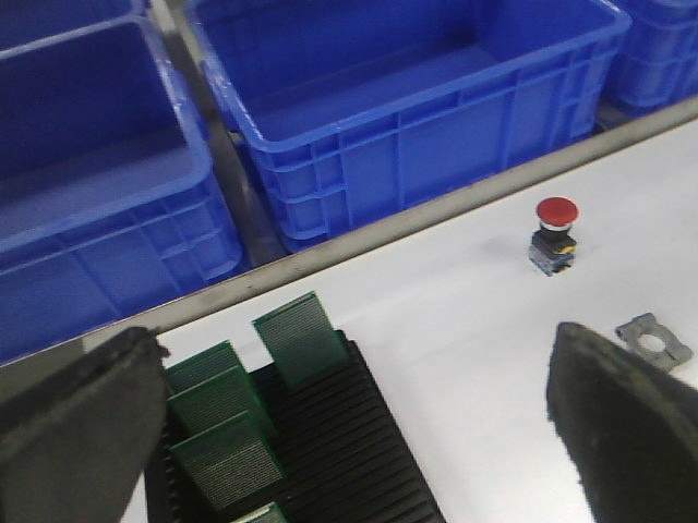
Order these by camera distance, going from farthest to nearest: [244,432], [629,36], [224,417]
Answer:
1. [629,36]
2. [224,417]
3. [244,432]

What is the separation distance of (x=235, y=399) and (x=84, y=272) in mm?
192

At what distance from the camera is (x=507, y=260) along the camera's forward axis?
1.892ft

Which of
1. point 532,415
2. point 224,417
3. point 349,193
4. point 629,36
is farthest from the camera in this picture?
point 629,36

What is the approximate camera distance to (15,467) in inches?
2.60

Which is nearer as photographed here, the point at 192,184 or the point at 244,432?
the point at 244,432

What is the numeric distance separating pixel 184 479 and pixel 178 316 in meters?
0.221

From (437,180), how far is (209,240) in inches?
10.23

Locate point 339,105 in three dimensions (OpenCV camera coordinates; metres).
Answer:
(-0.014, -0.186, 0.751)

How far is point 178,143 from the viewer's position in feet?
2.406

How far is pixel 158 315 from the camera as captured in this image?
1.822ft

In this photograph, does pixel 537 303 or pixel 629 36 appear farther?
pixel 629 36

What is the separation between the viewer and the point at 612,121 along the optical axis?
670 millimetres

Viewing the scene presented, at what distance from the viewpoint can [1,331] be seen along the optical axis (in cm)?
50.3

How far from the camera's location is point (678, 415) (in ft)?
0.236

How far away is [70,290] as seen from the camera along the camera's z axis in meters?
0.499

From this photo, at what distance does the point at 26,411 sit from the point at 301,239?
0.510 metres

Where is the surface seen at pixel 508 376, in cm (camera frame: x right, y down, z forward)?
(14.1, 12.4, 47.7)

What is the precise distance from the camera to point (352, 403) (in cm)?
44.2

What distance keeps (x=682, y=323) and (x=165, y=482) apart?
45.4cm

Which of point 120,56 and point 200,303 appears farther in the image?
point 120,56

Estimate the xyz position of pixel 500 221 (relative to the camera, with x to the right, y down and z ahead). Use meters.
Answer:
(0.174, -0.018, 0.623)

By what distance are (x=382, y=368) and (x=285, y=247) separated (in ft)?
0.579
